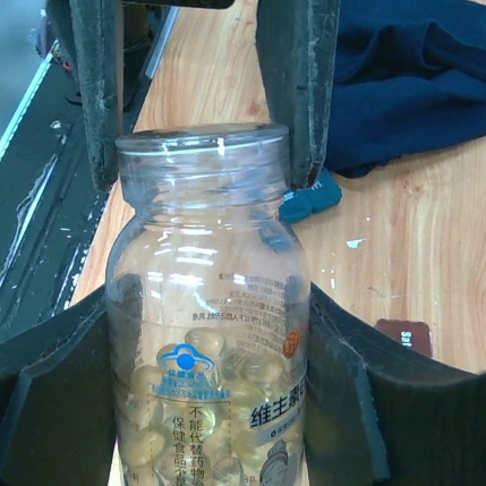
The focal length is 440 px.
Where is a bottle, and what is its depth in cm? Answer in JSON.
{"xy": [209, 281], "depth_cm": 9.3}
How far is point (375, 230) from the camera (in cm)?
38.7
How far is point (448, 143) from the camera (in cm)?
40.9
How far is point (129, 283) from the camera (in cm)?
9.8
